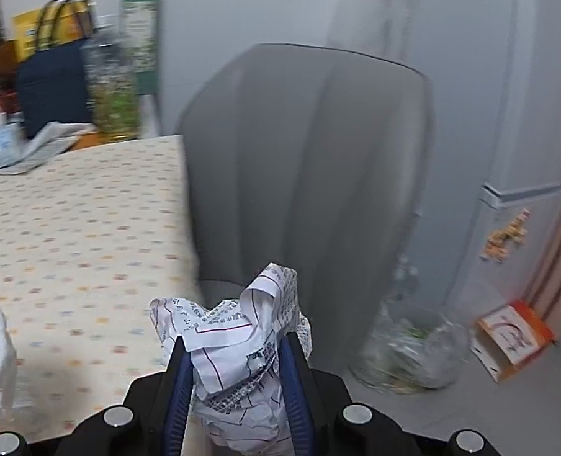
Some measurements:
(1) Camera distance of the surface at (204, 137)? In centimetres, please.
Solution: 66.8 cm
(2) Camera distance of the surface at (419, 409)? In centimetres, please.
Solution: 97.3 cm
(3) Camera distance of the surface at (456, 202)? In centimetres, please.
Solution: 98.0 cm
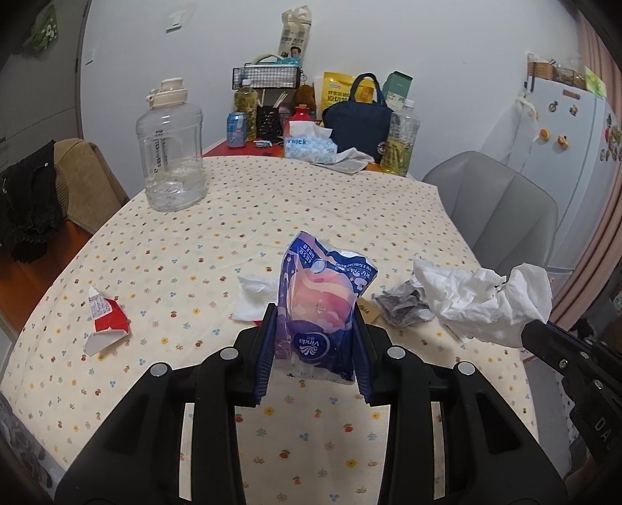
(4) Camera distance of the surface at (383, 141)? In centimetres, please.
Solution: 66.3 cm
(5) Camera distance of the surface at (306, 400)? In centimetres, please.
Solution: 16.9 cm
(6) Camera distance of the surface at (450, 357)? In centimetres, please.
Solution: 20.8 cm
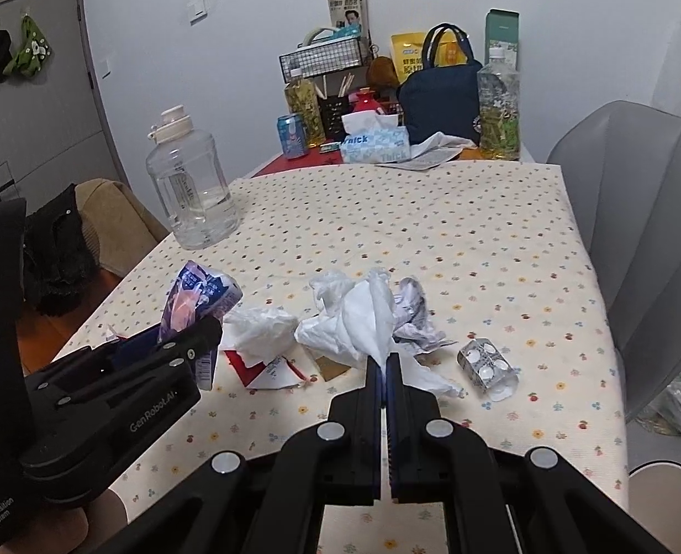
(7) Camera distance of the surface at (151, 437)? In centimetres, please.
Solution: 10.3 cm
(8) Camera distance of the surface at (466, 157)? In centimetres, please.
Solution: 64.1 cm
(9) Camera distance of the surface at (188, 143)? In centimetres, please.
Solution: 44.8 cm
